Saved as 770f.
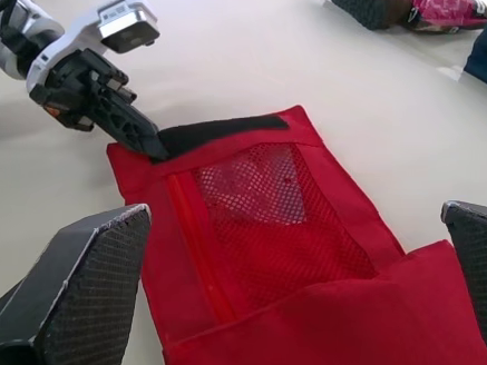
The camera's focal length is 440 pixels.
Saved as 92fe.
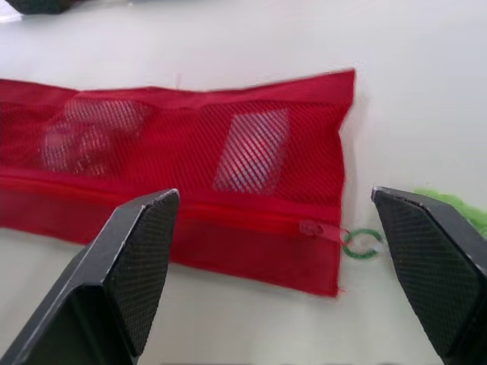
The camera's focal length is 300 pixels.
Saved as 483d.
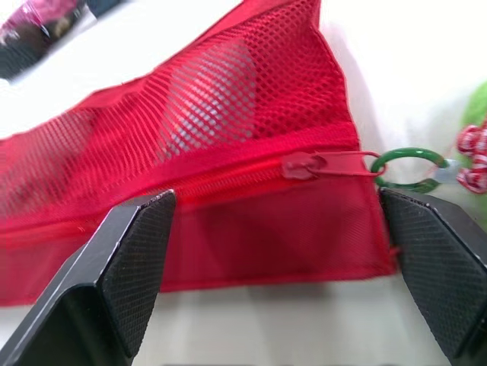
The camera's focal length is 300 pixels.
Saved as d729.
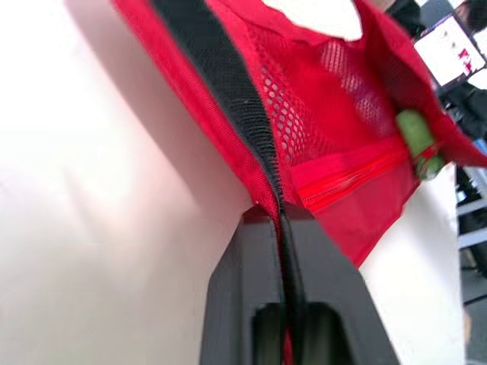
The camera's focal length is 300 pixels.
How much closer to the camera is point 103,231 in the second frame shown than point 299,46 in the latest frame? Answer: 12.6 cm.
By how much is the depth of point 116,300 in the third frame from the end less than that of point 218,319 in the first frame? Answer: 19.8 cm.
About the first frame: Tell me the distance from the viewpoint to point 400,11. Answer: 61.7 cm.
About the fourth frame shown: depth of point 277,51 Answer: 17.2 cm.
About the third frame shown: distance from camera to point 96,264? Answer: 5.9 cm.
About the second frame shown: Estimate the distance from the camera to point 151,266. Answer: 7.5 cm.
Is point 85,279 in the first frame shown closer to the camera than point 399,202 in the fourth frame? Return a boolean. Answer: True
